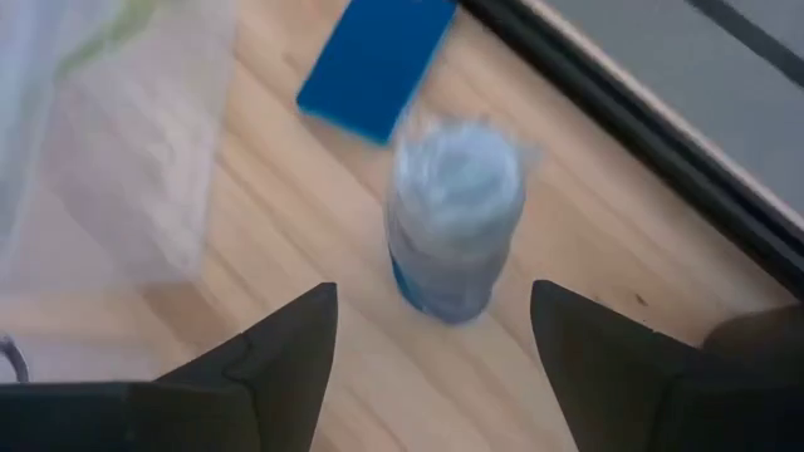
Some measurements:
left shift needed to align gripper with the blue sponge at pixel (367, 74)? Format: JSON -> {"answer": true}
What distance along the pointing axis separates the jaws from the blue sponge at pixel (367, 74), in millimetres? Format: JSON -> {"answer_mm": 176}
